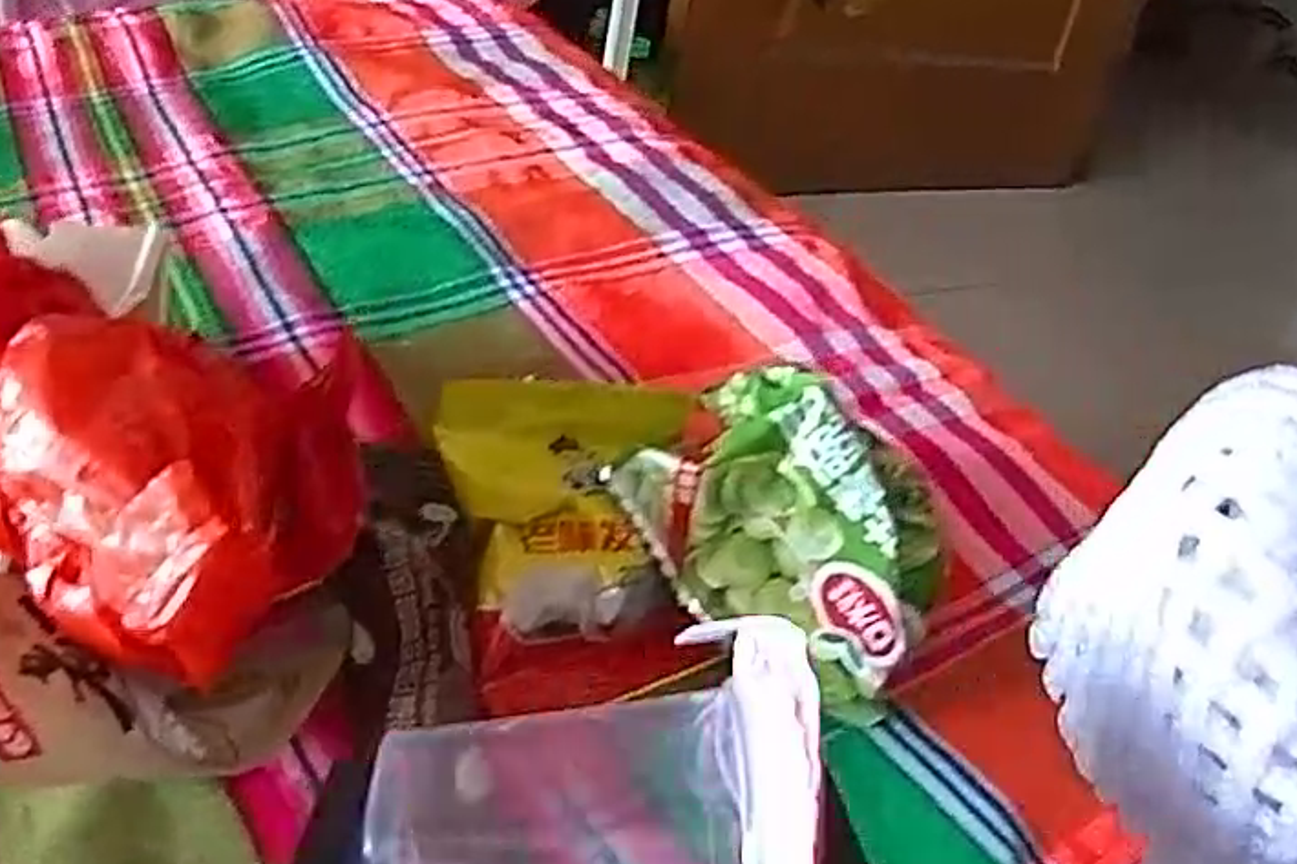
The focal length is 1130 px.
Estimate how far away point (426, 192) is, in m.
0.319
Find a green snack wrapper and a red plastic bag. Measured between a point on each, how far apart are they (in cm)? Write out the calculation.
Green snack wrapper: pixel (804, 521), depth ≈ 19.9 cm
Red plastic bag: pixel (176, 497), depth ≈ 14.5 cm
Offset across the image ≈ 9.5 cm
Depth offset = 19.9 - 14.5 = 5.4 cm
Straight-line distance = √(offset across the image² + depth offset²) = √(9.5² + 5.4²) = 10.9 cm
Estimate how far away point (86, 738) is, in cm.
14.3
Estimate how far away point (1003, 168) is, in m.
1.559
